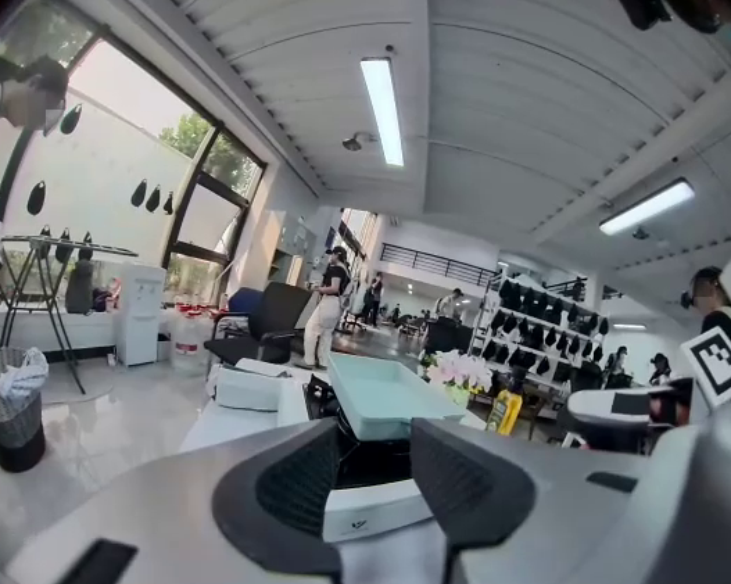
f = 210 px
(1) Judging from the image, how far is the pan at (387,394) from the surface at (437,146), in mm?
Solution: Close to 2698 mm.
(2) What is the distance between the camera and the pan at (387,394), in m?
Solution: Maybe 0.322 m.
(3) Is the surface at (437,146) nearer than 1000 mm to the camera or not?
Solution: No
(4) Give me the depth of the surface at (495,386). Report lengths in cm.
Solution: It's 208.1 cm away.
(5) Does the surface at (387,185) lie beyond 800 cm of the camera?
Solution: No
